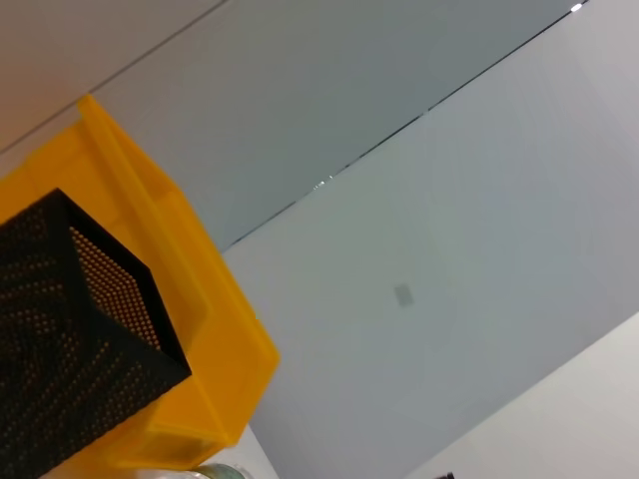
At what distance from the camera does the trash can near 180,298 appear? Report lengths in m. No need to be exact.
0.33m
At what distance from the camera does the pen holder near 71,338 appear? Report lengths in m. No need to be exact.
0.21m
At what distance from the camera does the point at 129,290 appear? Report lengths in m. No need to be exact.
0.30m
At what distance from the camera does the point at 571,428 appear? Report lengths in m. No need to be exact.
1.34m
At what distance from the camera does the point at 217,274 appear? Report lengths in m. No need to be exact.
0.47m
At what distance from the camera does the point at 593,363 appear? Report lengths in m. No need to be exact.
1.35m
